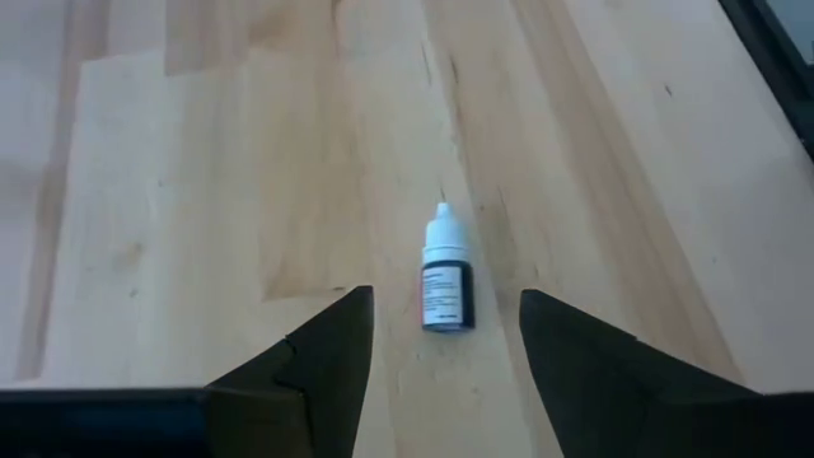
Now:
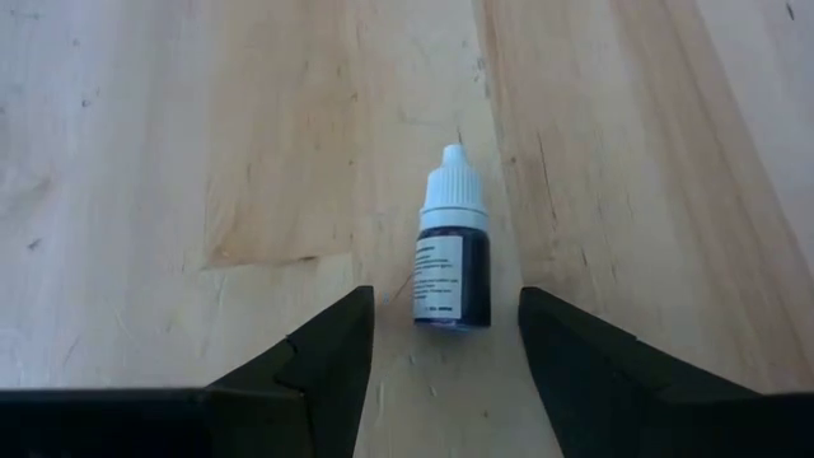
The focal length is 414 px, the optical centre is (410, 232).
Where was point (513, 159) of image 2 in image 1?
[481, 208]
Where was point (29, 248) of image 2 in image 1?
[131, 296]
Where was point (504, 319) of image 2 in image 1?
[485, 323]
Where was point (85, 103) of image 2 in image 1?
[161, 184]
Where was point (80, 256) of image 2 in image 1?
[168, 300]
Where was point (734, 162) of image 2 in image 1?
[638, 198]
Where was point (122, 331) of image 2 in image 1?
[205, 353]
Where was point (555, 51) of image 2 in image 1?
[506, 127]
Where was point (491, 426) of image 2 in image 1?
[480, 400]
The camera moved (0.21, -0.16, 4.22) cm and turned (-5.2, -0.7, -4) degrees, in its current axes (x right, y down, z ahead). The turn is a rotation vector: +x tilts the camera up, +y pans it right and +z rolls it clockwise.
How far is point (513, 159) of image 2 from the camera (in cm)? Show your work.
Same point in image 1: (481, 208)
Lens distortion: small
Without the rotation = (481, 208) rotated by (5.2, 0.7, 4) degrees = (490, 175)
Parallax in x = 490 - 513 = -23 px
Pixels from centre = 490 - 410 = 80 px
Depth = (focal length * move right - pixels from centre * move ahead) / parallax = (414 * 0.21 - 80 * 4.22) / (-23) = (86.94 - 337.6) / (-23) = -250.66 / (-23) = 10.9 cm
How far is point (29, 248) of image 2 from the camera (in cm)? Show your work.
Same point in image 1: (131, 296)
Lens distortion: small
Without the rotation = (131, 296) rotated by (5.2, 0.7, 4) degrees = (138, 239)
Parallax in x = 138 - 29 = 109 px
Pixels from centre = 138 - 410 = -272 px
Depth = (focal length * move right - pixels from centre * move ahead) / parallax = (414 * 0.21 - (-272) * 4.22) / 109 = (86.94 - (-1147.84)) / 109 = 1234.78 / 109 = 11.3 cm
